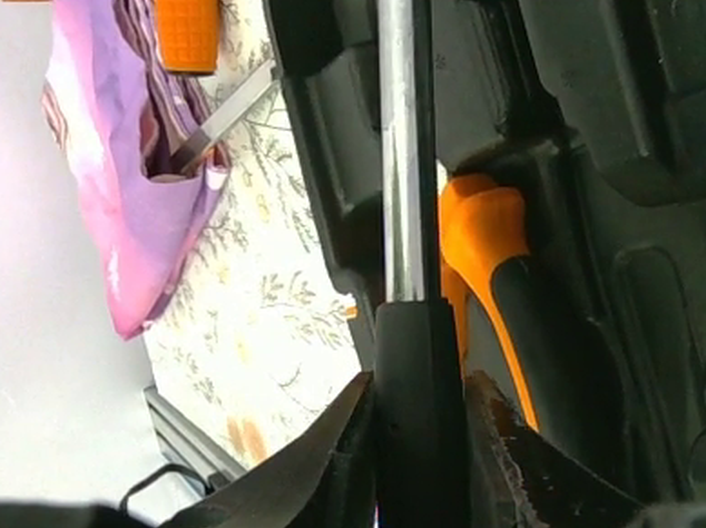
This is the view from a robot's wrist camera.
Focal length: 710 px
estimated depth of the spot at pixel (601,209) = 5.9 inches
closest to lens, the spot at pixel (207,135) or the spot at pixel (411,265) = The spot at pixel (411,265)
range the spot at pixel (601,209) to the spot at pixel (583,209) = 0.2 inches
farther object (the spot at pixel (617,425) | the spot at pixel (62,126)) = The spot at pixel (62,126)
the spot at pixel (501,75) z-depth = 5.7 inches
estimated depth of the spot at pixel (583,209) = 6.1 inches
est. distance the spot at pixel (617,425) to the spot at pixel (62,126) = 20.8 inches
